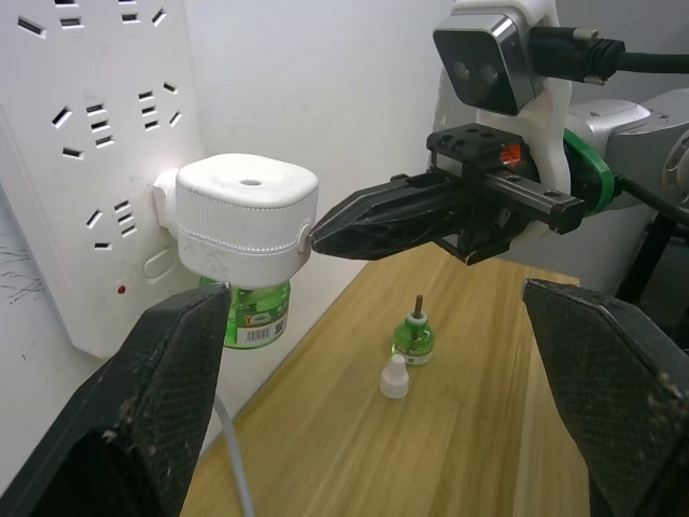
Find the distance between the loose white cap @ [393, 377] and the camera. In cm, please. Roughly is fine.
40 cm

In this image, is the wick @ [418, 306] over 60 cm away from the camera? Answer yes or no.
No

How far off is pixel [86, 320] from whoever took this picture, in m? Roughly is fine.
0.18 m

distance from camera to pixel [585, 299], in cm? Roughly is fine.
8 cm

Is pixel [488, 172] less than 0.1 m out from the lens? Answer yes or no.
No

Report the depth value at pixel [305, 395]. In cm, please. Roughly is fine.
40 cm

